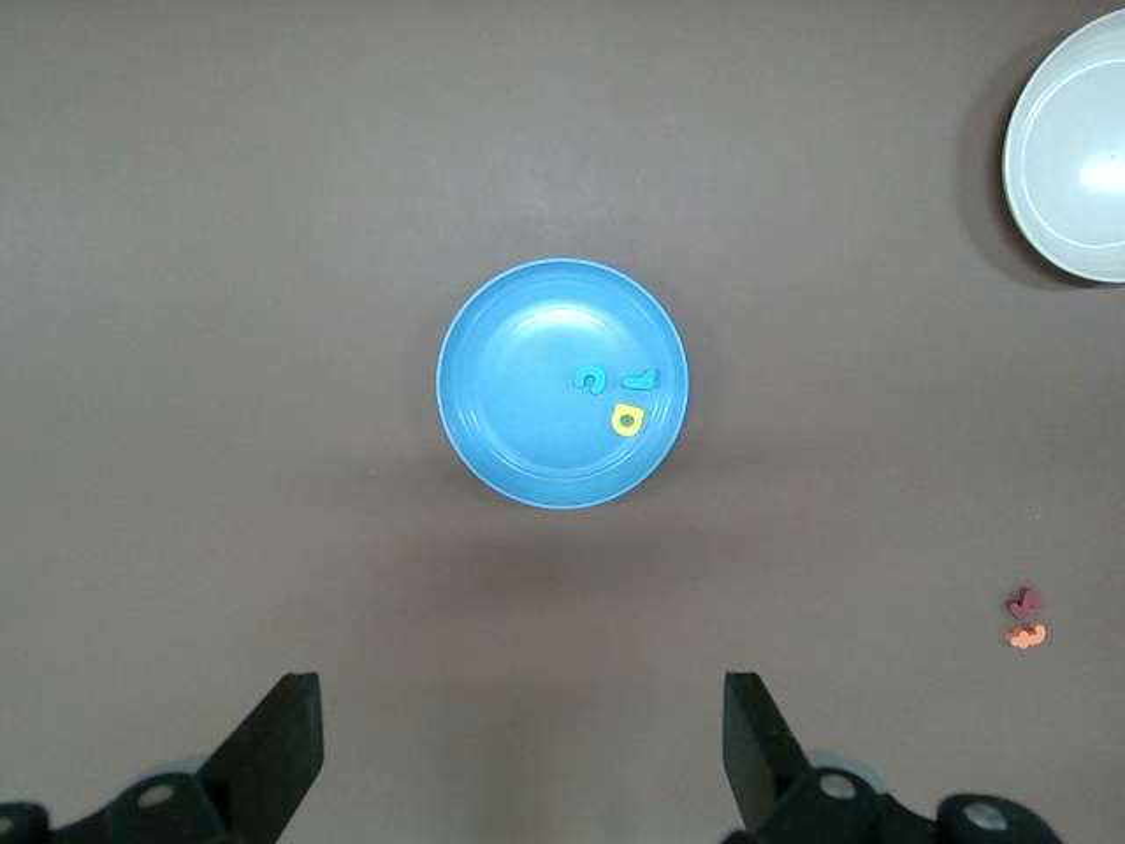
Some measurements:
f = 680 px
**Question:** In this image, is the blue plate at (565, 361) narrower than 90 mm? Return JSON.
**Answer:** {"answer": false}

